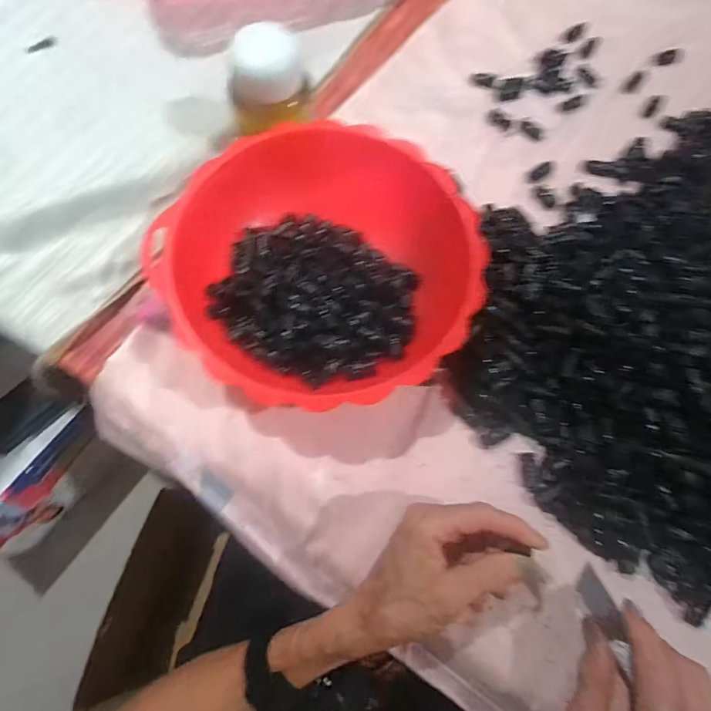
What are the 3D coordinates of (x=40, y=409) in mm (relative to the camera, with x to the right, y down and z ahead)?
(-490, 83, 686)

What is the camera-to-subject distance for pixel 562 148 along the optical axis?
47.1 cm

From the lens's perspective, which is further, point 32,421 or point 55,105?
point 32,421

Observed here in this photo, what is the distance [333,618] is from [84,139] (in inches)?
19.71

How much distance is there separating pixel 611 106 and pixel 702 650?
1.728ft

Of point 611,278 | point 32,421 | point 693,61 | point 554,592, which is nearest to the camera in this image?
point 554,592

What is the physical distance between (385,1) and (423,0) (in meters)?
0.046

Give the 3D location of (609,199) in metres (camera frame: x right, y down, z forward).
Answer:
(0.255, -0.157, 0.442)

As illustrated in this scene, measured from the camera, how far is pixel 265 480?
1.176 feet

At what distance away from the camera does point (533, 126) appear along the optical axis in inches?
18.62

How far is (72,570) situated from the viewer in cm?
80.7

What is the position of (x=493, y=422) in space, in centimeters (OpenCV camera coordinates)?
(11.6, 5.6, 37.0)

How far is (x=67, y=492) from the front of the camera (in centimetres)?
79.8

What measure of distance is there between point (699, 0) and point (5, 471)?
3.778 ft

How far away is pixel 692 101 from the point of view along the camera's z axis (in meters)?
0.490

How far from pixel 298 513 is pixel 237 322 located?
164mm

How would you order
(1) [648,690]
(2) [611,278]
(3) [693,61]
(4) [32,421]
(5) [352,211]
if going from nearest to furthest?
(1) [648,690]
(2) [611,278]
(5) [352,211]
(3) [693,61]
(4) [32,421]

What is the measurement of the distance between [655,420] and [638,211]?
21.4cm

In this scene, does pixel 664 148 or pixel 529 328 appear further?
pixel 664 148

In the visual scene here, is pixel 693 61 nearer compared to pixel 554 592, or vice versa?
pixel 554 592

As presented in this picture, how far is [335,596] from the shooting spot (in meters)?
0.342

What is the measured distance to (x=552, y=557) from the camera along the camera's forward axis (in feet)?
1.113

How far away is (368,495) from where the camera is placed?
0.352 meters
